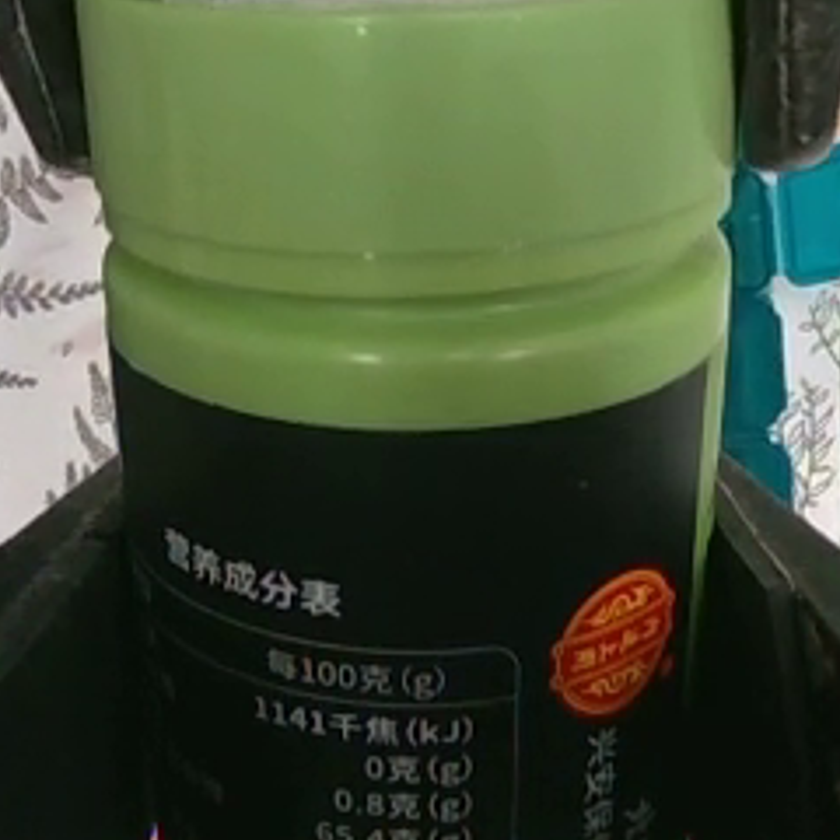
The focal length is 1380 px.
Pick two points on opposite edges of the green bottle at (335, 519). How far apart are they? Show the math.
Real size: about 4.5 cm
Edge pixels: (127, 519), (705, 519)
Size in the image = 705 - 127 = 578 px
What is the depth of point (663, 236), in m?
0.09
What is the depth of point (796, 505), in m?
0.29
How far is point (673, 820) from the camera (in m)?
0.12
